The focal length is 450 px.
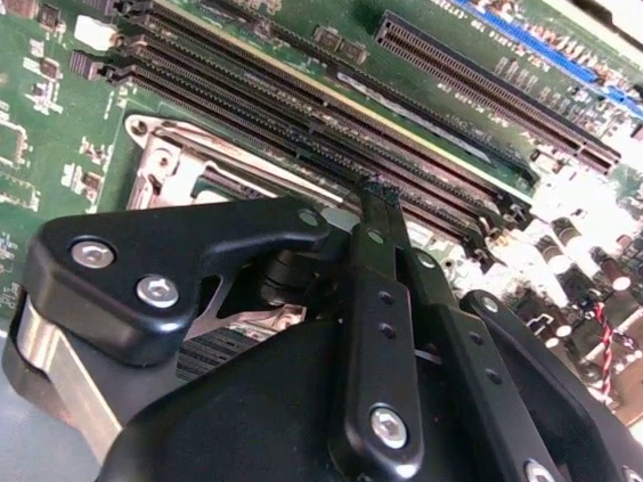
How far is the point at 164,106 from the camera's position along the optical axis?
154mm

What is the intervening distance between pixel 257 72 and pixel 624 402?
0.605 ft

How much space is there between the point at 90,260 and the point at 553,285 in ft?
0.559

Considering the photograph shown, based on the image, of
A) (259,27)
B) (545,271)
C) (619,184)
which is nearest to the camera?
(259,27)

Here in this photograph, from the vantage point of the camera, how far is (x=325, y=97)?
14.3 centimetres

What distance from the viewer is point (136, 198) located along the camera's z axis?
0.549ft

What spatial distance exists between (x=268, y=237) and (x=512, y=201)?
91mm

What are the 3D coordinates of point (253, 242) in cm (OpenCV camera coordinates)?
(-1.5, 0.0, 9.9)

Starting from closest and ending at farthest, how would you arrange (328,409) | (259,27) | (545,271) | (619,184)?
(328,409) → (259,27) → (619,184) → (545,271)

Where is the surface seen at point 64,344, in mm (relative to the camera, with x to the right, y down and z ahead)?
(-40, 16, 71)

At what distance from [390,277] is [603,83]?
78 millimetres

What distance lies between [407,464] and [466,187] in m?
0.116

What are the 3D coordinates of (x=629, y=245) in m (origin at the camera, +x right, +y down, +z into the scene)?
(0.119, 0.002, 0.169)

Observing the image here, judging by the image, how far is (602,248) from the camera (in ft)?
0.560

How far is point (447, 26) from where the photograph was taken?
0.442ft

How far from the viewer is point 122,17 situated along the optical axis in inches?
5.29

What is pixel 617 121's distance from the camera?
0.145 meters

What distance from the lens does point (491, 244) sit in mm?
158

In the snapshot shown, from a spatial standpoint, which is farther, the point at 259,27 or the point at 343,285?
the point at 259,27

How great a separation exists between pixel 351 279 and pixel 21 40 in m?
0.137

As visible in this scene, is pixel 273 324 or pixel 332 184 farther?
pixel 273 324

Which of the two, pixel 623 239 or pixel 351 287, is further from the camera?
pixel 623 239

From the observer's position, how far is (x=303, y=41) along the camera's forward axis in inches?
5.47
